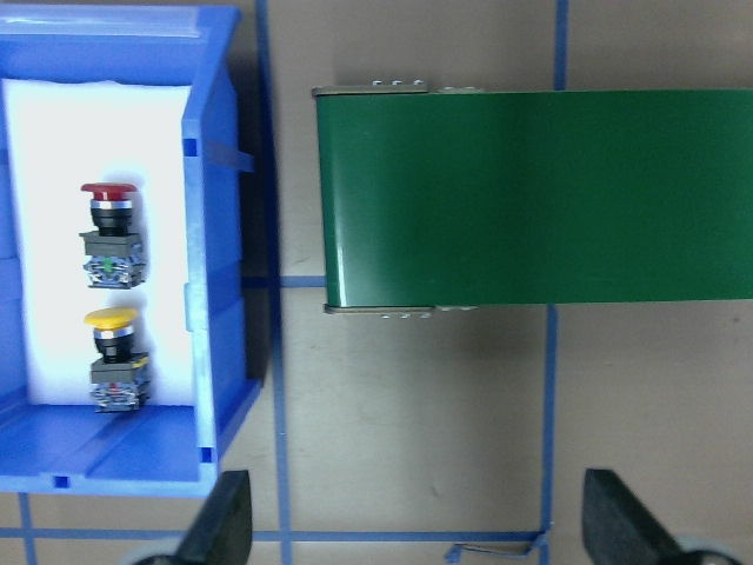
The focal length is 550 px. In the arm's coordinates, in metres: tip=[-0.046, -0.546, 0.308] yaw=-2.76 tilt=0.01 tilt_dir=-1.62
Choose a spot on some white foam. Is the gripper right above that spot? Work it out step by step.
White foam: at (98, 132)
Spot straight below the gripper: (395, 313)
Offset right in the image ≈ -0.227 m
Offset up in the image ≈ 0.151 m
Image right, in the arm's axes = (cos(yaw), sin(yaw)) = (cos(-2.76), sin(-2.76)) = (-0.928, -0.372)
Image up, in the arm's axes = (-sin(yaw), cos(yaw)) = (0.372, -0.928)
Move = offset right × image right + offset up × image up = -0.227 × (-0.928, -0.372) + 0.151 × (0.372, -0.928) = (0.267, -0.056) m
Goal = tip + move = (-0.046, -0.546) + (0.267, -0.056) = (0.221, -0.602) m
Distance to move = √(0.267² + (-0.056)²) = 0.273 m
Lined up (within 0.02 m)? 0.273 ≥ 0.02, so no
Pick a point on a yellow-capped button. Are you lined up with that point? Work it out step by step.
Yellow-capped button: at (111, 318)
Spot straight below the gripper: (395, 313)
Offset right in the image ≈ -0.217 m
Offset up in the image ≈ 0.010 m
Image right, in the arm's axes = (cos(yaw), sin(yaw)) = (cos(-2.76), sin(-2.76)) = (-0.928, -0.372)
Image up, in the arm's axes = (-sin(yaw), cos(yaw)) = (0.372, -0.928)
Move = offset right × image right + offset up × image up = -0.217 × (-0.928, -0.372) + 0.010 × (0.372, -0.928) = (0.205, 0.071) m
Goal = tip + move = (-0.046, -0.546) + (0.205, 0.071) = (0.159, -0.475) m
Distance to move = √(0.205² + 0.071²) = 0.217 m
Lined up (within 0.02 m)? 0.217 ≥ 0.02, so no
